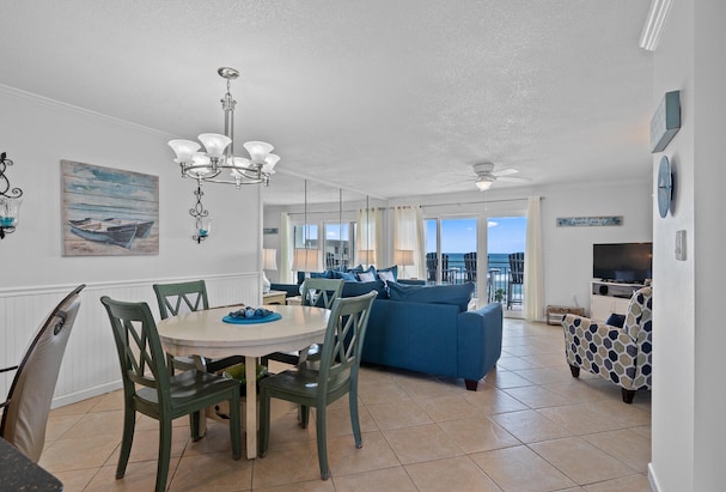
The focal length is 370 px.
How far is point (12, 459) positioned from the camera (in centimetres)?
58

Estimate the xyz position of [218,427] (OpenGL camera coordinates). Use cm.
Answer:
(-101, -127, -252)

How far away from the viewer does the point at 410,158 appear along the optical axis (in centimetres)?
458

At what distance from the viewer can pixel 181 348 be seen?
6.24 ft

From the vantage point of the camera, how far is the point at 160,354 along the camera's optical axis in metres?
1.77

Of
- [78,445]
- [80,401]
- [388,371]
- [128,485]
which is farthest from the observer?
[388,371]

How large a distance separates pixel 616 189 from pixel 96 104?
22.6ft

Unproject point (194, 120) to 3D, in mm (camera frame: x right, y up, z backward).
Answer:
(-1473, 1097, -3192)

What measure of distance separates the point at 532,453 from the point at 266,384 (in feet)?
5.48

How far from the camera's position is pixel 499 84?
8.28 ft

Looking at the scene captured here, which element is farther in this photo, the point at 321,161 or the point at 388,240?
the point at 388,240

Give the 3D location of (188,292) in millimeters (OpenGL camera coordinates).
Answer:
(-1409, -376, -2931)

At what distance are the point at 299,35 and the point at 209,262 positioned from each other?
2853 mm

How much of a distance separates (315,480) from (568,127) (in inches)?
137

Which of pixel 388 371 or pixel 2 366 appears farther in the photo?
pixel 388 371

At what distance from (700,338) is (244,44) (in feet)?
7.99

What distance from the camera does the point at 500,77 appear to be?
2423 mm

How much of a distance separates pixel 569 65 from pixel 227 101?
2.17m

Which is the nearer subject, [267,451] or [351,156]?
[267,451]

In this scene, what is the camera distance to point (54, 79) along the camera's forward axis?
97.2 inches

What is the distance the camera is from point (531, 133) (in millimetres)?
3556

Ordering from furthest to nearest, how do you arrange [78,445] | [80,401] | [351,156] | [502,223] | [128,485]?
[502,223], [351,156], [80,401], [78,445], [128,485]

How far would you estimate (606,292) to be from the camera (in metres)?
5.56
